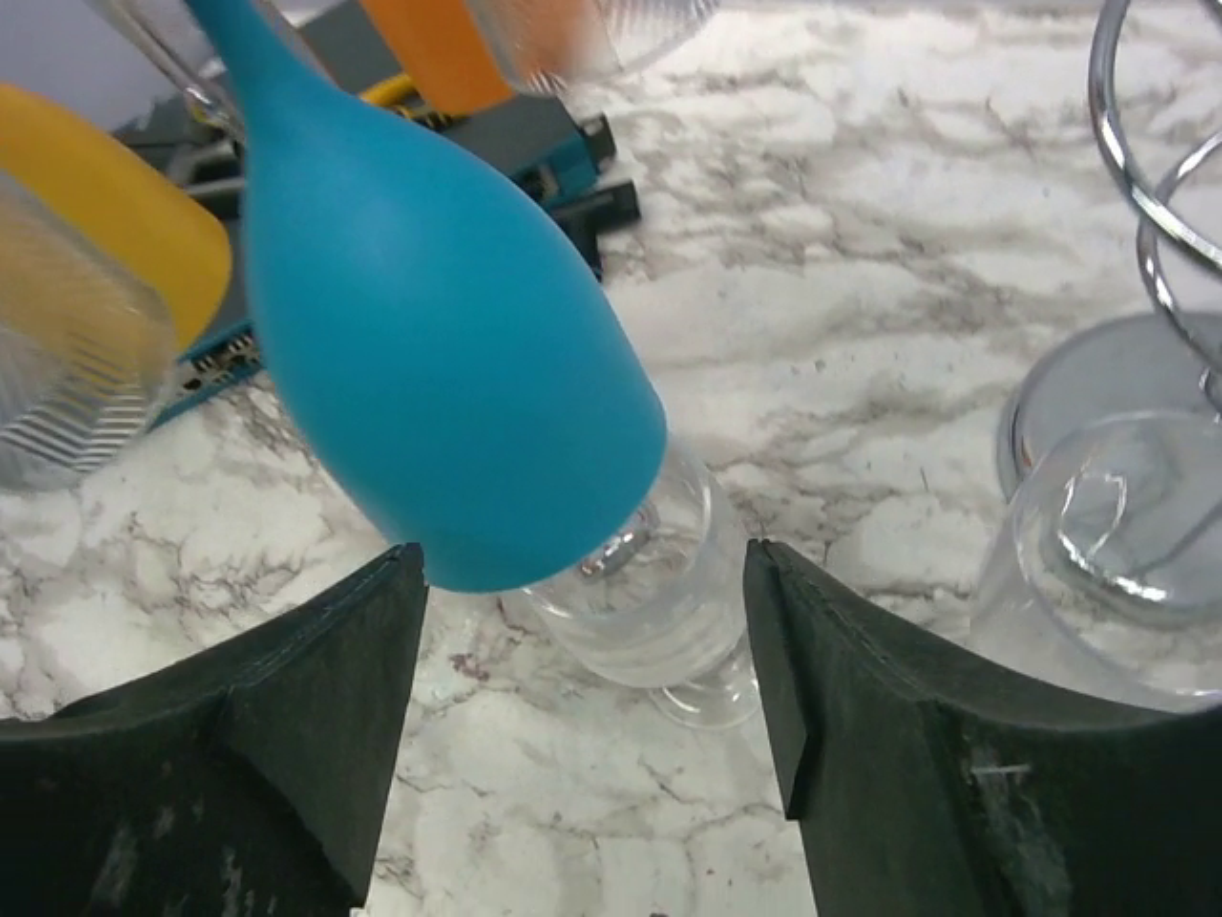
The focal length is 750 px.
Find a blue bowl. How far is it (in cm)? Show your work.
Position in the image: (442, 325)
Opposite edges: (267, 367), (511, 184)
Size in pixels = √((511 − 267)² + (367 − 184)²) = 305 px
Actual size ≈ 6.4 cm
Distance from the camera = focal length × actual size / size in pixels = 750 × 6.4 / 305 = 15.7 cm
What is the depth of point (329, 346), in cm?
14.5
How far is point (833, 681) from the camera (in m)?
0.09
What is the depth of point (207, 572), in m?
0.45
